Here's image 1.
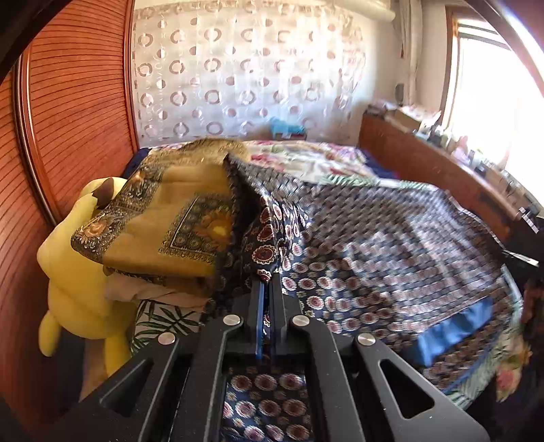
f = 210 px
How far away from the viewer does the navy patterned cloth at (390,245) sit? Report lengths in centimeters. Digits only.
26.2

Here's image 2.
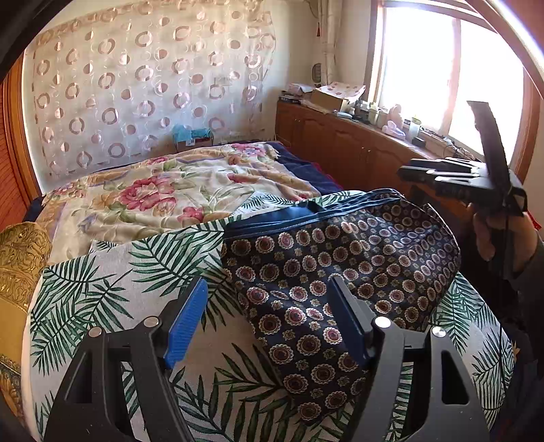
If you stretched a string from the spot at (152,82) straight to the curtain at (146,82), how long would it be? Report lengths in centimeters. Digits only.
5.3

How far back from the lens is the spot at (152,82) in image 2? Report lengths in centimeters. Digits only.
116.5

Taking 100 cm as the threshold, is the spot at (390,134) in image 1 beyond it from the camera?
yes

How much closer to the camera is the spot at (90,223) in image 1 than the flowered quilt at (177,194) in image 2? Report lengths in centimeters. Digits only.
56.1

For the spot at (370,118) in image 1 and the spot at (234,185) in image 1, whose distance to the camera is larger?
spot at (370,118) in image 1

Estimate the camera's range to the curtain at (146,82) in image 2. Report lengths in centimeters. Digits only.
113.5

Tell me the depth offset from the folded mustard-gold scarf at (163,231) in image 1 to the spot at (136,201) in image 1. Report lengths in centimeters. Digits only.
4.2

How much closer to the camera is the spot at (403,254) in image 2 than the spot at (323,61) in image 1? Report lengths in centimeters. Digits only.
125.7

